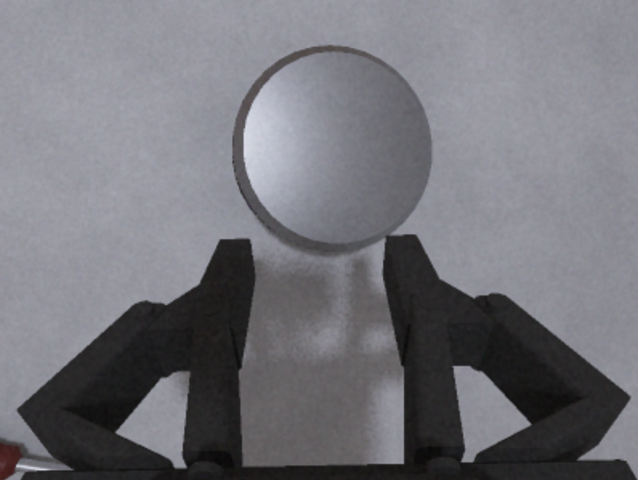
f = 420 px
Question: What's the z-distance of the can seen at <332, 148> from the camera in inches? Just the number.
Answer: 6.6

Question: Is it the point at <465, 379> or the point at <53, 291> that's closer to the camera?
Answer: point at <53, 291>

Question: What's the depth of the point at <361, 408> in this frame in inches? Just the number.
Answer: 8.5

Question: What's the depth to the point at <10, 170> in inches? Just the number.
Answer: 6.9

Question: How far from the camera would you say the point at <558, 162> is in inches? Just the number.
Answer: 9.0

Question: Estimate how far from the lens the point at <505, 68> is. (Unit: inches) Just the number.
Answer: 8.6

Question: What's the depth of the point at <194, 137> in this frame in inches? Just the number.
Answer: 7.4

